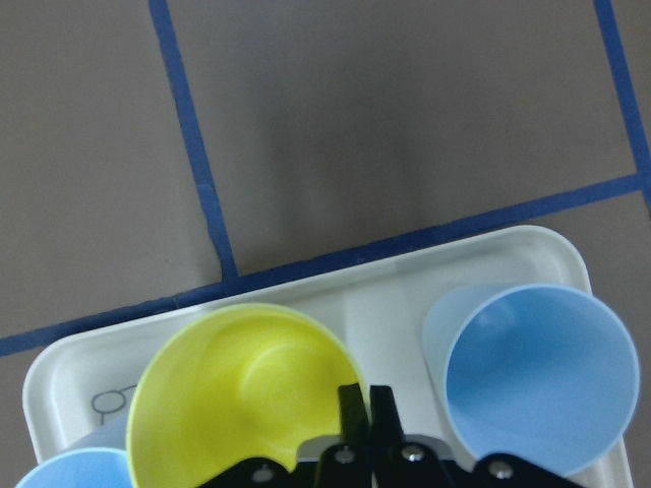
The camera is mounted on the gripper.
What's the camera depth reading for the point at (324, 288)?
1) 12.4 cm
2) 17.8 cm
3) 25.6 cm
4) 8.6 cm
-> 3
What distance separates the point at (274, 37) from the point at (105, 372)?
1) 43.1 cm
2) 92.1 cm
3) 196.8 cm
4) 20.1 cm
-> 4
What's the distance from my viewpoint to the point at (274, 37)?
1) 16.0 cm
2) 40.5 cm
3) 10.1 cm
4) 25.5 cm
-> 4
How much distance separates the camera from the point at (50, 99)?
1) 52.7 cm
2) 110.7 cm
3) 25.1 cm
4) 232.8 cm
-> 3
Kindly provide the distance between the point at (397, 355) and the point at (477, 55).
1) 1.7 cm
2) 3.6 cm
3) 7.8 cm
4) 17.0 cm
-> 4
